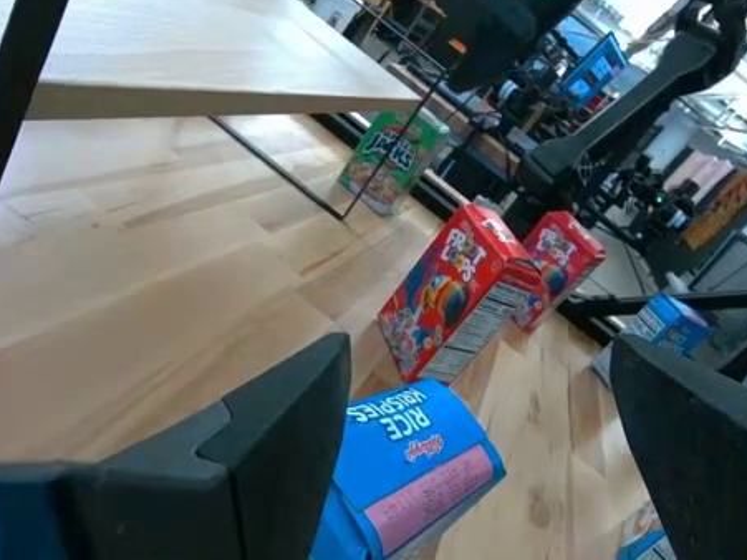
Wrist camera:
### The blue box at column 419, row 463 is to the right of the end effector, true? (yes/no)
no

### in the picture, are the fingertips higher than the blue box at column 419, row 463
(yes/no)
yes

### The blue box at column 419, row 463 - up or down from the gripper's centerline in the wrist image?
down

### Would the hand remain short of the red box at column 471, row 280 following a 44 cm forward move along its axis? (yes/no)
no

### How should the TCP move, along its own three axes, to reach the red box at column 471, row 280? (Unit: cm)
right 1.1 cm, then down 8.1 cm, then forward 25.1 cm

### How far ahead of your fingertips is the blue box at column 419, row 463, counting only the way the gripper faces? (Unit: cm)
approximately 2.0 cm

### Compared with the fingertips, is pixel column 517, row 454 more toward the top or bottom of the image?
bottom

